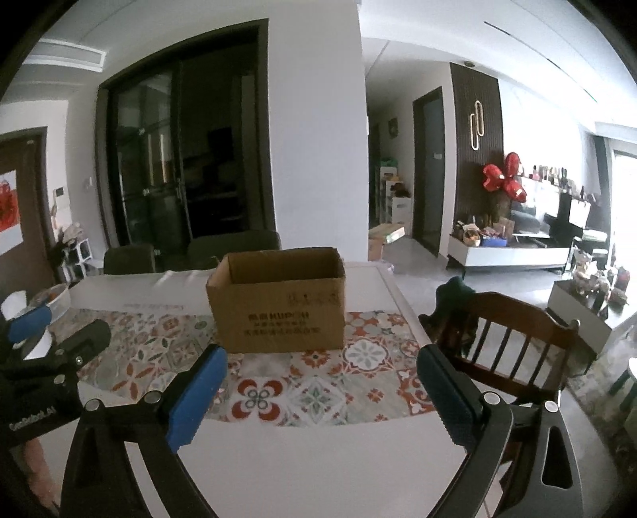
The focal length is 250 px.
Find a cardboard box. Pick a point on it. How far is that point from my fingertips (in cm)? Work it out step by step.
Where the fingertips would meet: at (324, 341), depth ~ 12.9 cm
Cardboard box: at (275, 301), depth ~ 38.7 cm
Forward = object depth - fingertip depth = 38.7 - 12.9 = 25.8 cm
Right of the fingertips ~ -7.6 cm
Down from the fingertips ~ 0.7 cm
Straight-line distance = sqrt(forward**2 + right**2 + down**2) = sqrt(25.8**2 + (-7.6)**2 + 0.7**2) = 26.9 cm
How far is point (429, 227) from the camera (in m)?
3.099
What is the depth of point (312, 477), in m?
0.223
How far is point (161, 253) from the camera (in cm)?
171.0
